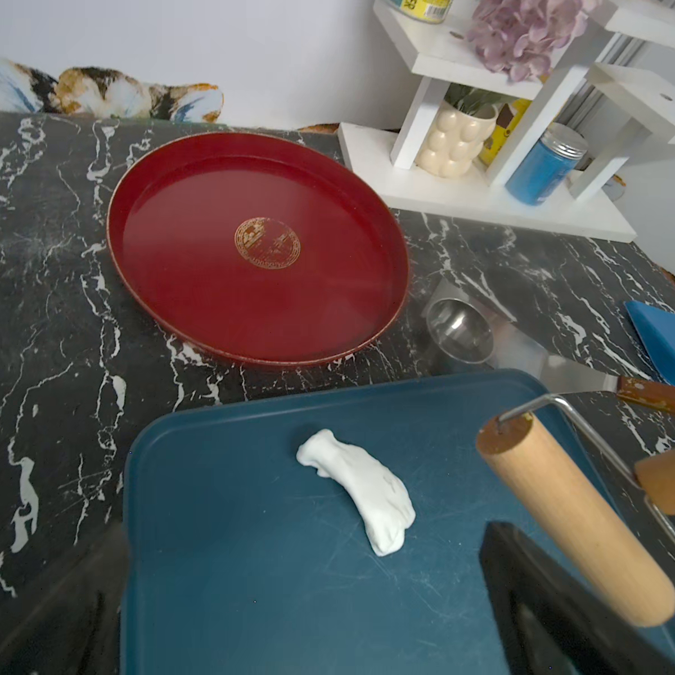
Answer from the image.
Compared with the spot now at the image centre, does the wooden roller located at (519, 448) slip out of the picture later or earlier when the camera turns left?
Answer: Earlier
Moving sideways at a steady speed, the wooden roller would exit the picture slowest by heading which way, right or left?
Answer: Left
